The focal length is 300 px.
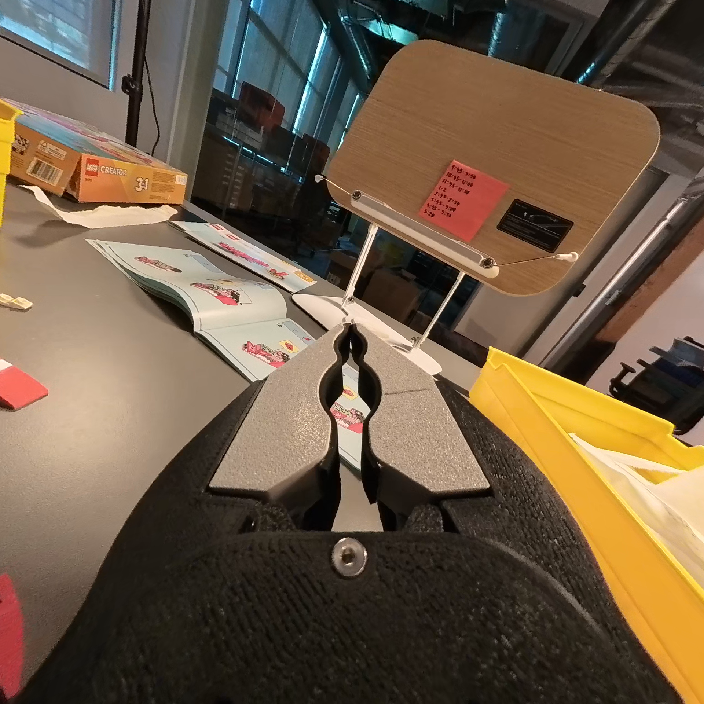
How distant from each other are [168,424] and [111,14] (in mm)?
3934

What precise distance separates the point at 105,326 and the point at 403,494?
0.26 metres

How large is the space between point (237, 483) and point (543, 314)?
4300 millimetres

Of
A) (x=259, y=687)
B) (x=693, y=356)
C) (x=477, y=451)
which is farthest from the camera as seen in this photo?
(x=693, y=356)

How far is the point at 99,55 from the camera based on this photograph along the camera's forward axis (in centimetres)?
240.6

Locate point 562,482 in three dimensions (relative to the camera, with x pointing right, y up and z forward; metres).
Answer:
(0.115, -0.071, 0.161)

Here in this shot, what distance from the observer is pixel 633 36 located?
198.4 centimetres

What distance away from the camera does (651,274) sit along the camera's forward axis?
7.015ft

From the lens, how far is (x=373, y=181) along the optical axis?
403mm

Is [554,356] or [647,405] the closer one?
[647,405]

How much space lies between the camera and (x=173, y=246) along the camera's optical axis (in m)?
0.41

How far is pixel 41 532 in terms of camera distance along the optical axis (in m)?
0.12

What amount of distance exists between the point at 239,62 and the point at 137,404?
4743 mm

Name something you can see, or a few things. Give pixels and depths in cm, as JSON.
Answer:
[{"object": "open pale-blue instruction booklet", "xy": [213, 301], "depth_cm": 28.7}, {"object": "orange cardboard toy box", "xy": [125, 175], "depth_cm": 44.1}, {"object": "pink sticky note", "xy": [462, 200], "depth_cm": 36.7}, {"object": "red sloped brick", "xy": [19, 387], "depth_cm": 15.4}, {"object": "dark grey tabletop", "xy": [95, 381], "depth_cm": 18.2}, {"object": "small white brick", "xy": [15, 303], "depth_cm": 20.0}]

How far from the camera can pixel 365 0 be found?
3231mm

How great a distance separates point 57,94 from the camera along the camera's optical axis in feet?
7.38

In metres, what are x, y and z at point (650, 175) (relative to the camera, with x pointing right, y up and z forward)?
(3.006, 1.775, 2.976)

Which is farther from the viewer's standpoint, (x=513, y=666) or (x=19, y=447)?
(x=19, y=447)
